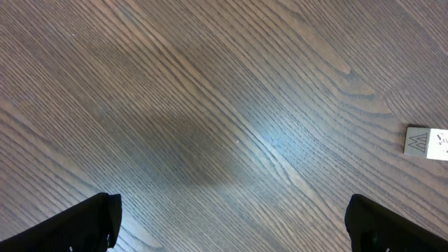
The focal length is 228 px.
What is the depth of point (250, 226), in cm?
25.0
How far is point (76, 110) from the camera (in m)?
0.235
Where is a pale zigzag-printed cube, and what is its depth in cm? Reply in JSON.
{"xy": [427, 142], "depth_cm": 22.7}
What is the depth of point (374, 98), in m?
0.254
